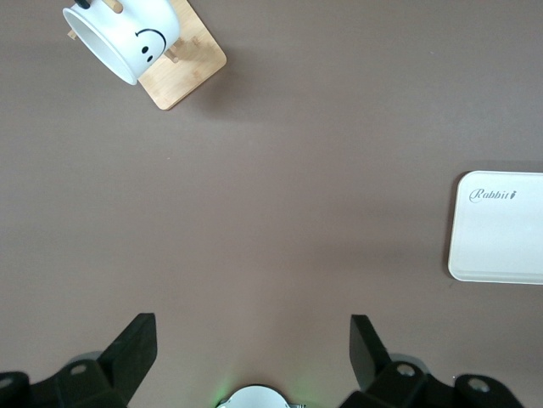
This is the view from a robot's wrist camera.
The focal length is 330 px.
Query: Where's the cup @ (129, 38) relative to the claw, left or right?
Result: left
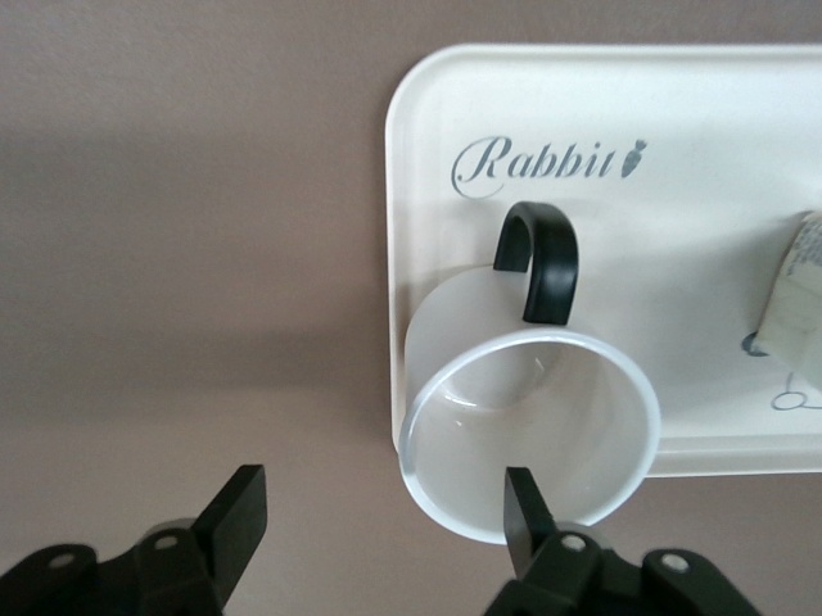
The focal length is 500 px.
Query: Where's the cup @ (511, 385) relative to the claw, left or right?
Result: right
